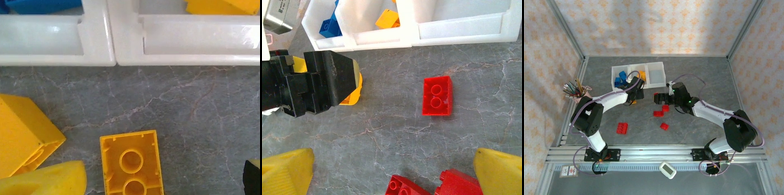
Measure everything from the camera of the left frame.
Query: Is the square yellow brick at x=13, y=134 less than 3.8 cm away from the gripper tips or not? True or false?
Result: False
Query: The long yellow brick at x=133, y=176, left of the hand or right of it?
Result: Left
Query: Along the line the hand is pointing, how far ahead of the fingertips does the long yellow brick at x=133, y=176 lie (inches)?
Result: Roughly 0.8 in
